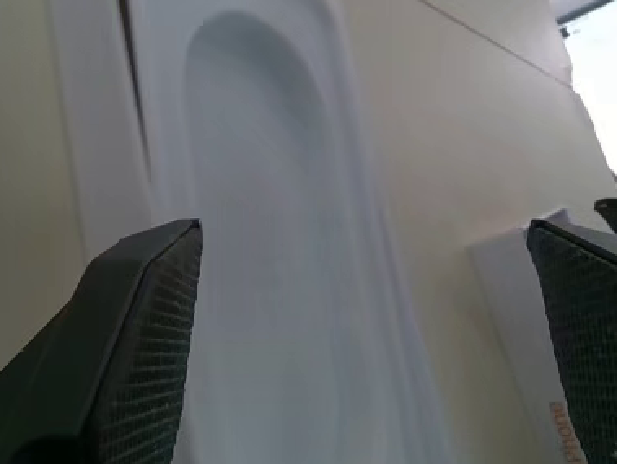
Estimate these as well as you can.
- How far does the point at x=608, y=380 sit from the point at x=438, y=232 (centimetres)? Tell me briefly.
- As the crow flies, the point at x=438, y=232 to the point at x=608, y=380 is 23.2 cm.
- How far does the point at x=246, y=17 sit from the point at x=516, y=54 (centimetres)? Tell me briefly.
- As the crow flies, the point at x=516, y=54 to the point at x=246, y=17 is 44.9 cm.
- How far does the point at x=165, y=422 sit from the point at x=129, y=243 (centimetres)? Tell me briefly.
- As the crow flies, the point at x=129, y=243 to the point at x=165, y=422 is 2.3 cm.
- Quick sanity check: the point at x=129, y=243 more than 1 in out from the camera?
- yes
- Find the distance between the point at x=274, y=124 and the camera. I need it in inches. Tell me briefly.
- The point at x=274, y=124 sits 7.9 in from the camera.
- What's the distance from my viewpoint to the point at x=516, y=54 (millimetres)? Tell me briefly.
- Measured from the camera, the point at x=516, y=54 is 574 mm away.
